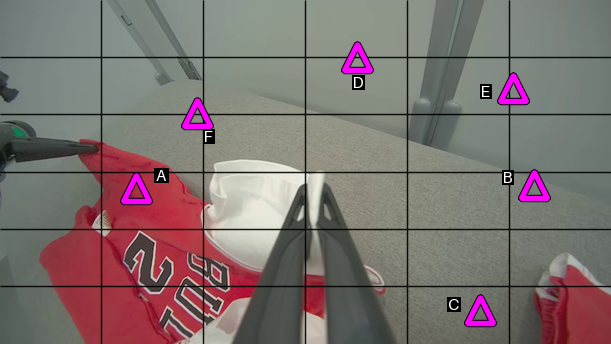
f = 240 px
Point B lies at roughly 0.253m from the camera.
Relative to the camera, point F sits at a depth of 0.432m.
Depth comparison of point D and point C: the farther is point D.
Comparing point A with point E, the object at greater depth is point E.
